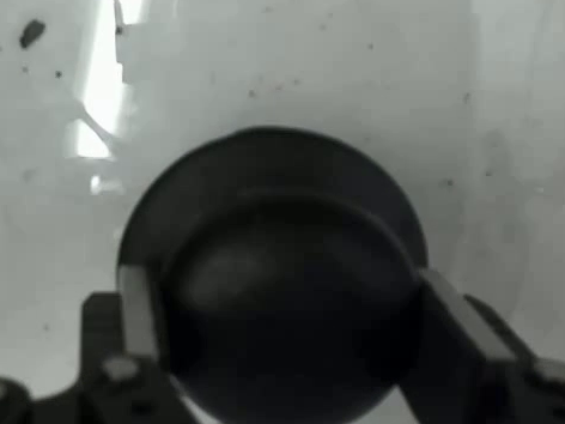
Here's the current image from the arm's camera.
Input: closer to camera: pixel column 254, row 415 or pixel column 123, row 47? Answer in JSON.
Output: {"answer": "pixel column 254, row 415"}
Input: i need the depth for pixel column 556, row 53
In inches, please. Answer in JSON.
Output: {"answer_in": 7.9}
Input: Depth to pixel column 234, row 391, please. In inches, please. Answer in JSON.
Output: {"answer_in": 5.9}
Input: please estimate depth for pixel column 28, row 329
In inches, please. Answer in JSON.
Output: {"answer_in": 8.3}
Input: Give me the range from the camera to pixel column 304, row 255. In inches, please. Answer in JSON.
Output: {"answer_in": 5.8}
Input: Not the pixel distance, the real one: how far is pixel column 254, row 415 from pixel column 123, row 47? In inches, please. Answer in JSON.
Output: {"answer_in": 3.6}
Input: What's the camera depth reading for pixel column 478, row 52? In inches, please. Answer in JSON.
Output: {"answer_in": 8.0}
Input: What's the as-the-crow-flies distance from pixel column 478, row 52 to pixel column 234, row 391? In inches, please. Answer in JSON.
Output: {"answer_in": 3.8}
